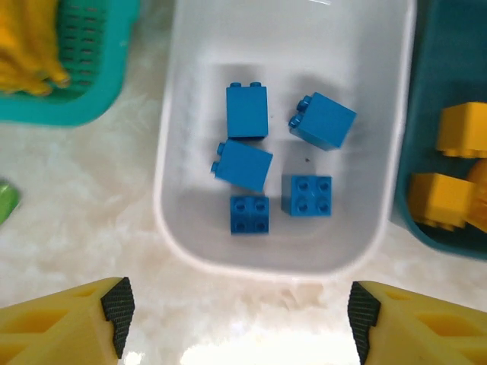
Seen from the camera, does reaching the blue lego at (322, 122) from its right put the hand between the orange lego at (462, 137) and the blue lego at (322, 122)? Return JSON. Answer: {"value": "yes"}
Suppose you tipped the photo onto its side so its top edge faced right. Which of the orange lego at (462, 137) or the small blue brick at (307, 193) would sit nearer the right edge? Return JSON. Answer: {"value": "the orange lego"}
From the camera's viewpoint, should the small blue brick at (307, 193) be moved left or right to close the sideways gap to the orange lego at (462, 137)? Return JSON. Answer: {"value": "right"}
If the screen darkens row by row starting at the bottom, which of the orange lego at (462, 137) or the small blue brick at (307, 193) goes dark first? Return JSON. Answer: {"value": "the small blue brick"}
